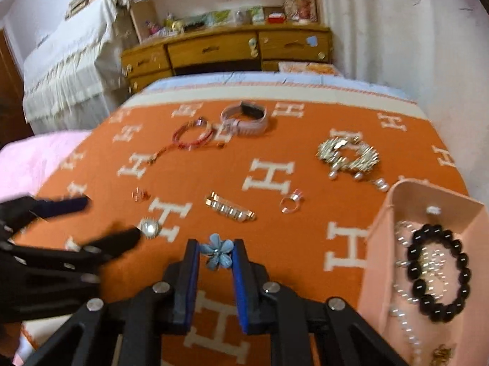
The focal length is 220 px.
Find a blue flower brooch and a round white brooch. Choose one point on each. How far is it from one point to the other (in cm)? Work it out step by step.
Blue flower brooch: at (216, 253), depth ≈ 11.6 cm
Round white brooch: at (150, 228), depth ≈ 20.0 cm
Difference in the image plane ≈ 6.2 cm
Depth difference = 20.0 - 11.6 = 8.4 cm
Total distance = √(difference in the image plane² + depth difference²) = √(6.2² + 8.4²) = 10.4 cm
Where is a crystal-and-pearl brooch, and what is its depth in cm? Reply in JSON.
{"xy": [349, 156], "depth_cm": 21.2}
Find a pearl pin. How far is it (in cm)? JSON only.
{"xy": [230, 211], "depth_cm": 19.5}
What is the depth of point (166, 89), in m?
0.479
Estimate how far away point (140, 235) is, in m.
0.159
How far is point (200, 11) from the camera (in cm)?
116.1
